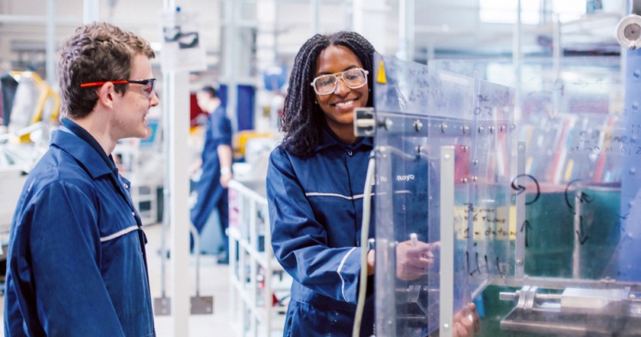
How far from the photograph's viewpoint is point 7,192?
17.9 feet

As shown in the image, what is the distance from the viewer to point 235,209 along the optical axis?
4848mm

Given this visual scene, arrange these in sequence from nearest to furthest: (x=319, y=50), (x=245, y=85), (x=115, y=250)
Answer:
(x=115, y=250), (x=319, y=50), (x=245, y=85)

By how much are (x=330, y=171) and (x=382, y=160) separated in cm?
62

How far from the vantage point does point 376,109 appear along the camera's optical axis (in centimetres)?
138

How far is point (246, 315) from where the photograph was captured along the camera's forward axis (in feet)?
15.4

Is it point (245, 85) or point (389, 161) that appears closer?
point (389, 161)

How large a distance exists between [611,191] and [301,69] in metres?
0.90

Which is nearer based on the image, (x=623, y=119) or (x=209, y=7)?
(x=623, y=119)

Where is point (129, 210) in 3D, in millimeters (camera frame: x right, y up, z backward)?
(-487, -107, -1820)

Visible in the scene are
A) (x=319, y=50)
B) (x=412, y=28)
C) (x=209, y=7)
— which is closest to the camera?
(x=319, y=50)

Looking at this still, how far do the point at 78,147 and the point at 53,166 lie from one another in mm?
94

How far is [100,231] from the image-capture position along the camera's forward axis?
1.67m

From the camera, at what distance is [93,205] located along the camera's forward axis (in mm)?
1660

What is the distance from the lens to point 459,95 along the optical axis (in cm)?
166

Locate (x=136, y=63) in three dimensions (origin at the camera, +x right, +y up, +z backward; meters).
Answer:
(-0.47, 0.27, -1.82)

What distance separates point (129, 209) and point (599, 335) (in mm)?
1170

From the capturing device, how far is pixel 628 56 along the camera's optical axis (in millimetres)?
2258

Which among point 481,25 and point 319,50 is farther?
point 481,25

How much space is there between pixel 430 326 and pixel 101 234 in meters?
0.79

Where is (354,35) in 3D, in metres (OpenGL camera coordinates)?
(0.10, 0.38, -2.06)

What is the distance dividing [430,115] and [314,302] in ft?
2.33

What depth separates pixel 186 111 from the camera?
137 inches
